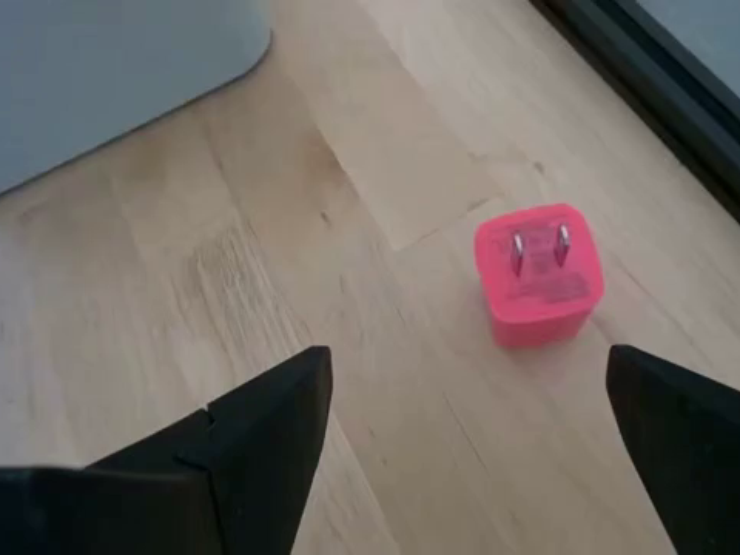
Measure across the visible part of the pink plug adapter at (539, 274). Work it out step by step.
Physical size ≈ 3.4 cm
Opposite edges: (482, 289), (599, 260)
Size in the image = √((599 − 482)² + (289 − 260)²) = 121 px
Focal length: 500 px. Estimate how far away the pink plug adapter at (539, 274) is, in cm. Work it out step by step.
Depth = focal length × physical size / size in the image = 500 × 3.4 / 121 = 14.0 cm
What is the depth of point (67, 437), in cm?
18.8
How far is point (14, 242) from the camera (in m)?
0.223
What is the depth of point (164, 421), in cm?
18.4
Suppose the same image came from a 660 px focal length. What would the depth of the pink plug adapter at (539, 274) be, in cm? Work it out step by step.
Depth = focal length × physical size / size in the image = 660 × 3.4 / 121 = 18.5 cm
